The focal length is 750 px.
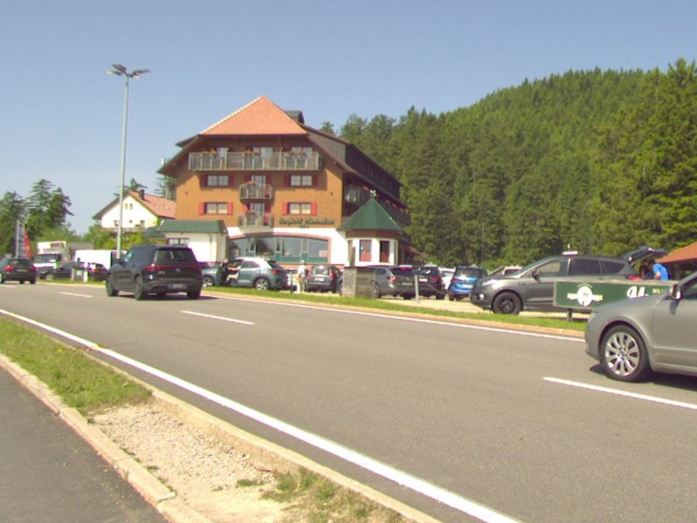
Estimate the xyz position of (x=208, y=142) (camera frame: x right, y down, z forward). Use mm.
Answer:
(-14645, -12348, 82005)

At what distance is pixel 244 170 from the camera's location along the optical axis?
79006 millimetres

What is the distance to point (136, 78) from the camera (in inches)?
1560

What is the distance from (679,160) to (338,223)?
34006mm

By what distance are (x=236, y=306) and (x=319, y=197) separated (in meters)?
57.5

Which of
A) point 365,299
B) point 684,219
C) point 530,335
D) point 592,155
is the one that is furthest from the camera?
point 592,155

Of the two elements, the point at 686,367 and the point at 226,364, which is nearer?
the point at 686,367

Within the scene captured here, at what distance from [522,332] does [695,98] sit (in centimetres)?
5788

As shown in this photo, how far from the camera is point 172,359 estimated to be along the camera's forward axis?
1039cm

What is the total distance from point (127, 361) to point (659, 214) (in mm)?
57285

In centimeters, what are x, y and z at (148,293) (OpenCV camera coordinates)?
(-561, 88, 2213)

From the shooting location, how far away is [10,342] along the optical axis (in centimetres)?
1156

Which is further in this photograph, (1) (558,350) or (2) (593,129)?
(2) (593,129)

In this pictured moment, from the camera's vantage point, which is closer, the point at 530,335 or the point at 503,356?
the point at 503,356

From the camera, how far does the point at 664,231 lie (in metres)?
61.4

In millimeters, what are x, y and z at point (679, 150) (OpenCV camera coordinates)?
(29429, -9588, 63424)

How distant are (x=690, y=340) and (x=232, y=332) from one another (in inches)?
341

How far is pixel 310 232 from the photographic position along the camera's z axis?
7887 cm

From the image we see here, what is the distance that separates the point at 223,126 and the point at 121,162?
42225 millimetres

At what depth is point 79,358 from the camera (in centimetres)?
982

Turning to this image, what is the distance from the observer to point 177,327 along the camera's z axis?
1486 centimetres

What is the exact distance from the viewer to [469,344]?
460 inches

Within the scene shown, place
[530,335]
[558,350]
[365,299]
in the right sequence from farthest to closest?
[365,299], [530,335], [558,350]
